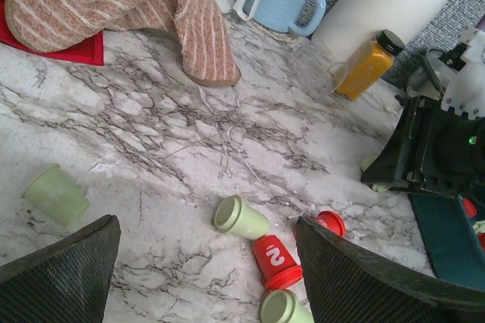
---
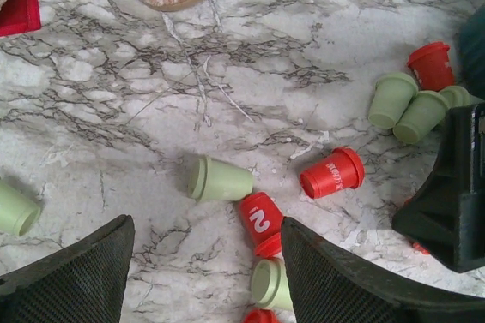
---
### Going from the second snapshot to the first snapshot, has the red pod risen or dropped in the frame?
dropped

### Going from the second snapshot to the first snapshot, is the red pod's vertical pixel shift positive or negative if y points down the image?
positive

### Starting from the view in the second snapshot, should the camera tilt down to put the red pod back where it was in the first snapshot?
no

